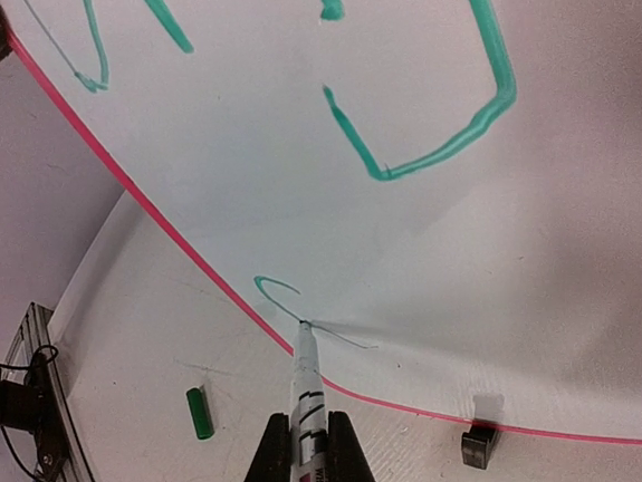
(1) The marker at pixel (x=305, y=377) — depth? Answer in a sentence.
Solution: In camera coordinates, the marker at pixel (x=305, y=377) has a depth of 111mm.
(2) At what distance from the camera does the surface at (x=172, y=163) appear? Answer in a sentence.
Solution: Along the camera's viewing axis, the surface at (x=172, y=163) is 96mm out.
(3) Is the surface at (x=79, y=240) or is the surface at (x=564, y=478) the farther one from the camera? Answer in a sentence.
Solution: Comparing how far the surface at (x=79, y=240) and the surface at (x=564, y=478) are from the camera, the farther is the surface at (x=79, y=240).
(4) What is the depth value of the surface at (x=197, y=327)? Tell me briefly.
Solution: The camera depth at the surface at (x=197, y=327) is 328mm.
